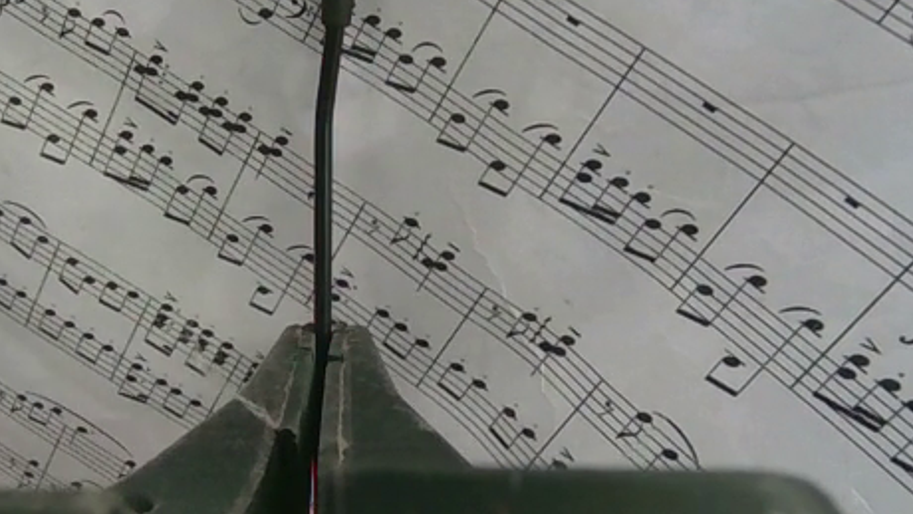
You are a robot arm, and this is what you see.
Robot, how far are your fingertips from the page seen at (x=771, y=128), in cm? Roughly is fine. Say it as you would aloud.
eight centimetres

